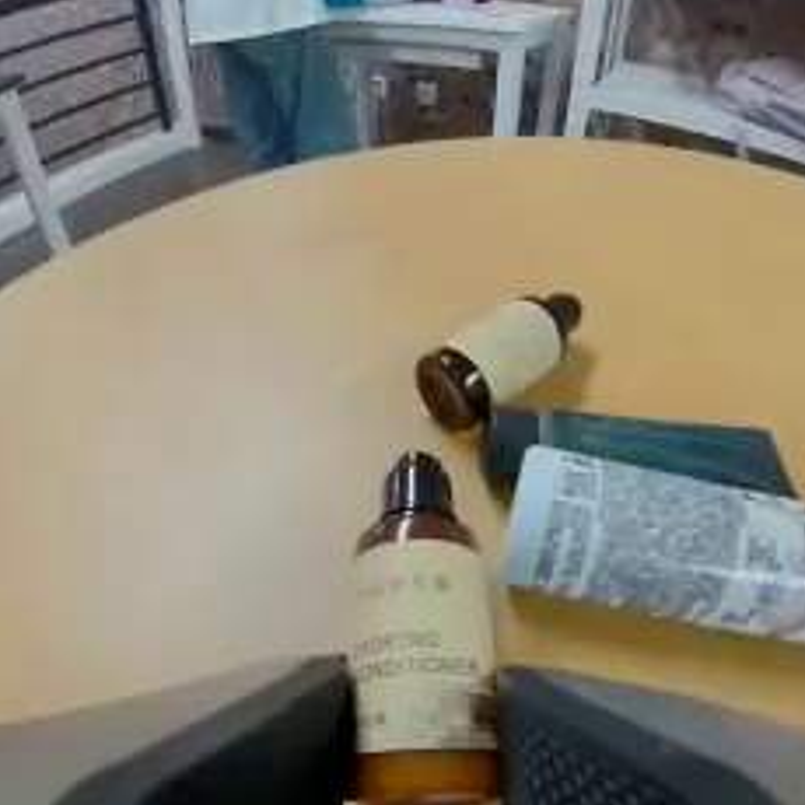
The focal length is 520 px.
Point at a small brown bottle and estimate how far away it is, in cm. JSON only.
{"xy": [421, 649], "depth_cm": 10.1}
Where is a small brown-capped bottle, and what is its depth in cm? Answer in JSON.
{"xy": [516, 344], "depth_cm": 18.6}
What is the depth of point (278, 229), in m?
0.31
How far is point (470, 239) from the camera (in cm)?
30.4
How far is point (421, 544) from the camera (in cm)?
11.3
